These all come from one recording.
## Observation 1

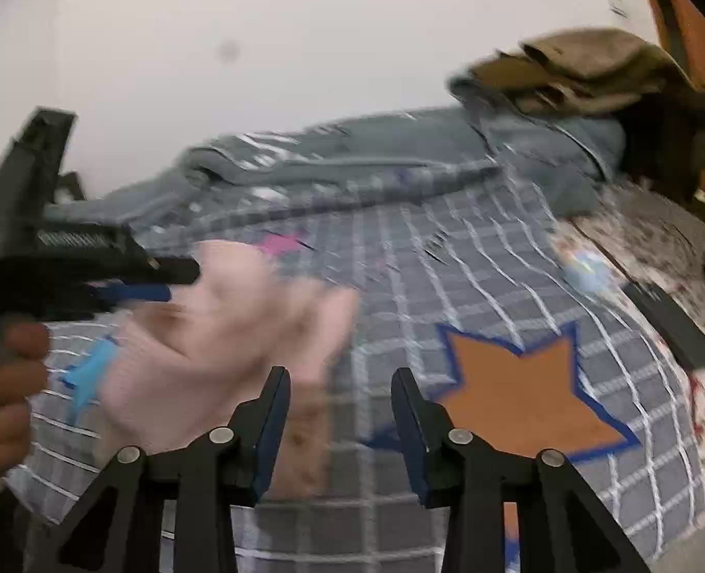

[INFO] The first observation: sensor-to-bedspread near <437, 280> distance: 0.341 m
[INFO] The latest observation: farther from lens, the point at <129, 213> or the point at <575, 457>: The point at <129, 213>
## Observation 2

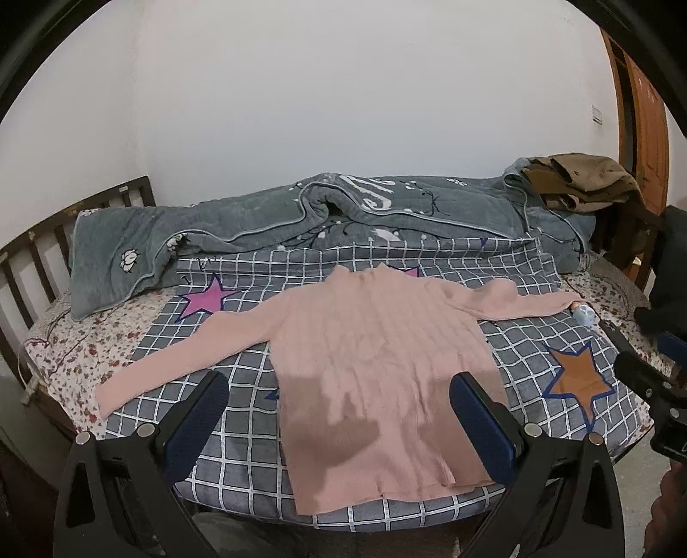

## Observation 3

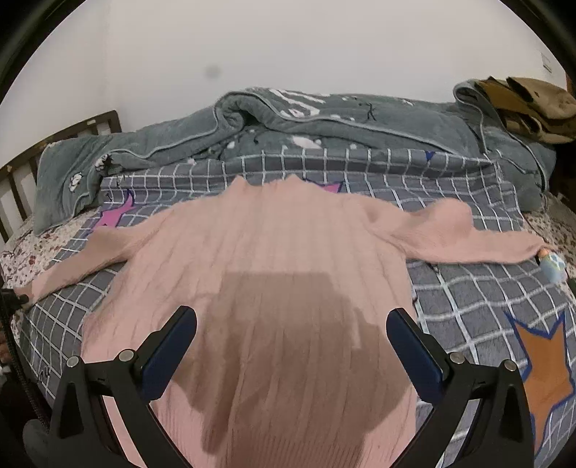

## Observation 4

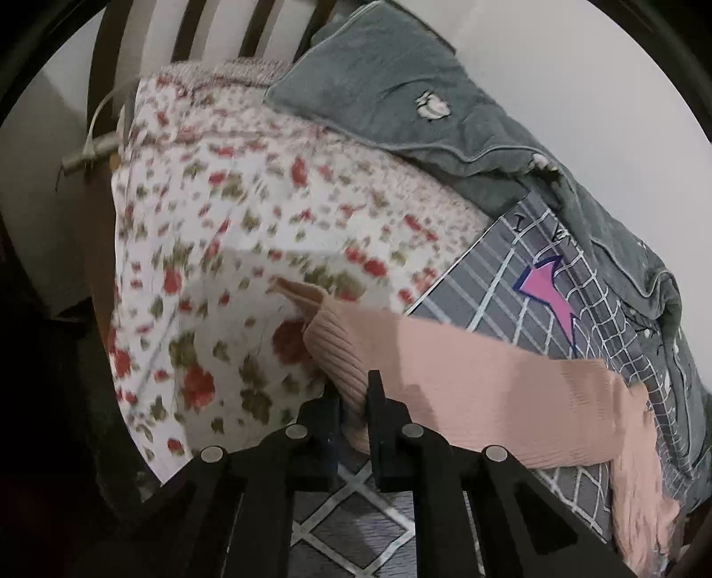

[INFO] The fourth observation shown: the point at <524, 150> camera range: 0.291 m
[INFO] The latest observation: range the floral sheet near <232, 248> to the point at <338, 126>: 0.327 m
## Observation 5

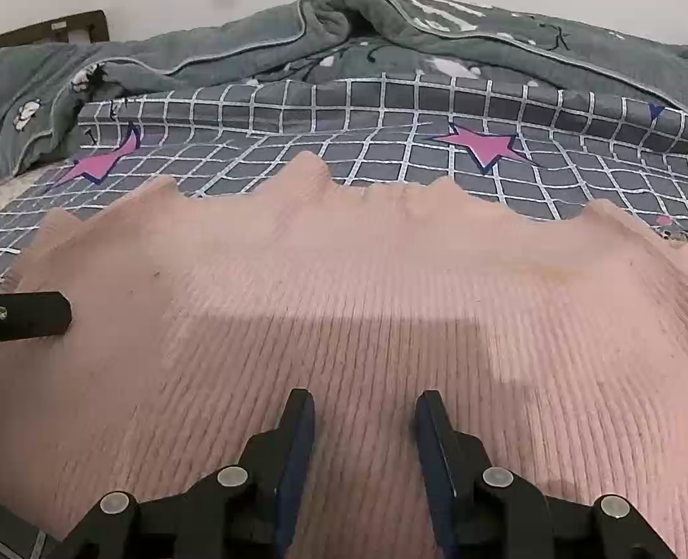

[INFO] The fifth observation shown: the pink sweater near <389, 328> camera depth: 0.142 m
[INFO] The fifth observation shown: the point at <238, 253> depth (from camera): 0.190 m
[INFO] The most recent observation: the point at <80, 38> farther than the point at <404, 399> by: 0.702 m
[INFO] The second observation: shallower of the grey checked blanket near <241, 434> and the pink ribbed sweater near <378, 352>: The grey checked blanket
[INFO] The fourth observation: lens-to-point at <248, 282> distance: 0.146 m
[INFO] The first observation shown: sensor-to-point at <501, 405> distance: 0.181 m
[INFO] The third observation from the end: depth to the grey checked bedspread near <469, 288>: 0.175 m
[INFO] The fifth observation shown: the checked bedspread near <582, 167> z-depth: 0.341 m
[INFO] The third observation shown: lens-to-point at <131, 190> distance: 0.459 m
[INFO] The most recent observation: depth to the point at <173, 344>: 0.138 m
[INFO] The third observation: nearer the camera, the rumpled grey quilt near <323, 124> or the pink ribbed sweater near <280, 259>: The pink ribbed sweater
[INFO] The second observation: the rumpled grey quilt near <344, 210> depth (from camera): 0.661 m
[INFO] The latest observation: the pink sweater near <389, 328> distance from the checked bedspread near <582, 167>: 0.329 m
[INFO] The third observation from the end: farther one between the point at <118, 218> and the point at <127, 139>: The point at <127, 139>
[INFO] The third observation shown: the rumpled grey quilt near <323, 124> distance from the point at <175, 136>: 0.374 m
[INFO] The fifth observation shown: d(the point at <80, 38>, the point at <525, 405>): 1.342 m
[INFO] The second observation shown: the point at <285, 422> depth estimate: 0.295 m
